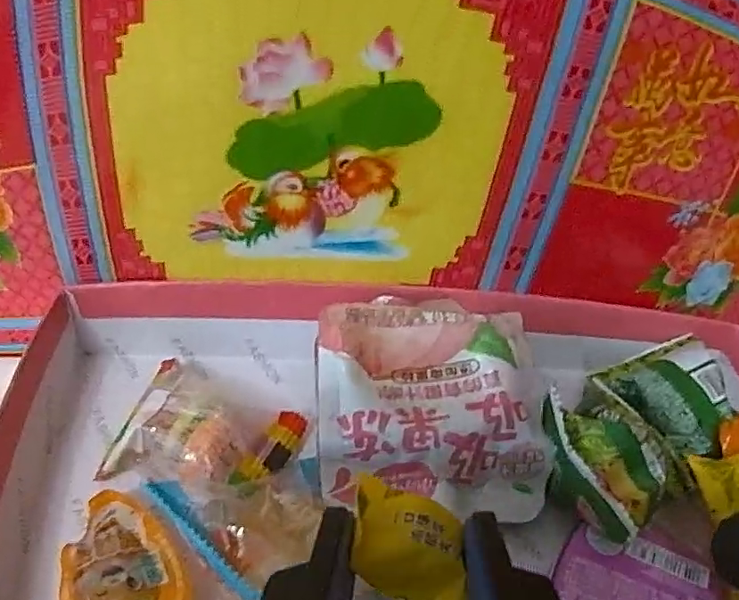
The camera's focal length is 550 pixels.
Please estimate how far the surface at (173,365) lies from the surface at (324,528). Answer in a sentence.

The segment joining the surface at (173,365) and the surface at (324,528) has a length of 8.8 centimeters.

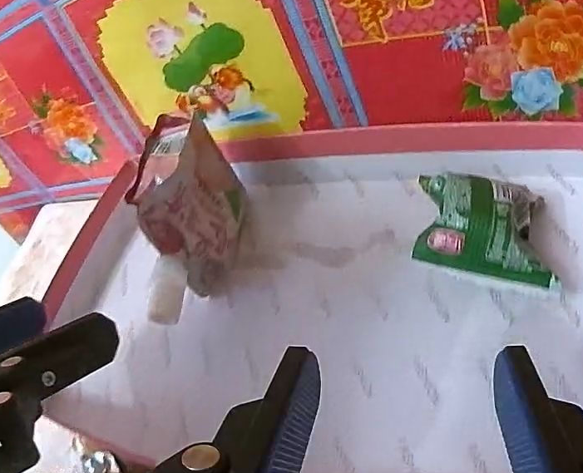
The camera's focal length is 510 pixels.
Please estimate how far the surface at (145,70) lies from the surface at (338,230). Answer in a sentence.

The segment joining the surface at (145,70) and the surface at (338,230) has a length of 13.7 centimeters.

